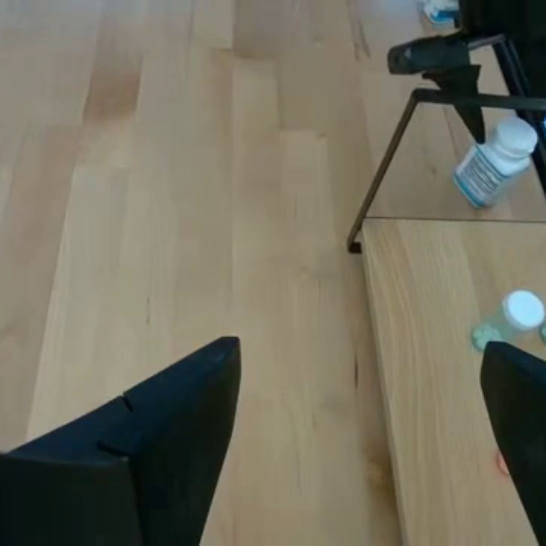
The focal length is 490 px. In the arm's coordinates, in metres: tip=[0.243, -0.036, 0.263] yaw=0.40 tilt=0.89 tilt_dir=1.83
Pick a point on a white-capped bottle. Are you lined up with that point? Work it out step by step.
White-capped bottle: at (520, 313)
Going straight down, the gripper lands at: (266, 499)
Offset right in the picture ~ 0.152 m
Offset up in the picture ~ 0.104 m
Picture right, in the arm's axes = (cos(yaw), sin(yaw)) = (cos(0.40), sin(0.40)) = (0.921, 0.389)
Picture up, in the arm's axes = (-sin(yaw), cos(yaw)) = (-0.389, 0.921)
Move = offset right * picture right + offset up * picture up = 0.152 * (0.921, 0.389) + 0.104 * (-0.389, 0.921) = (0.100, 0.155) m
New position = tip + move = (0.243, -0.036) + (0.100, 0.155) = (0.343, 0.119) m
Length of the move = sqrt(0.100**2 + 0.155**2) = 0.184 m
Lined up (within 0.02 m)? 0.184 >= 0.02, so no
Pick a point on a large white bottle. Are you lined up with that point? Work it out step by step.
Large white bottle: at (493, 164)
Going straight down, the gripper lands at: (266, 499)
Offset right in the picture ~ 0.190 m
Offset up in the picture ~ 0.281 m
Picture right, in the arm's axes = (cos(yaw), sin(yaw)) = (cos(0.40), sin(0.40)) = (0.921, 0.389)
Picture up, in the arm's axes = (-sin(yaw), cos(yaw)) = (-0.389, 0.921)
Move = offset right * picture right + offset up * picture up = 0.190 * (0.921, 0.389) + 0.281 * (-0.389, 0.921) = (0.066, 0.333) m
New position = tip + move = (0.243, -0.036) + (0.066, 0.333) = (0.309, 0.297) m
Length of the move = sqrt(0.066**2 + 0.333**2) = 0.339 m
Lined up (within 0.02 m)? 0.339 >= 0.02, so no
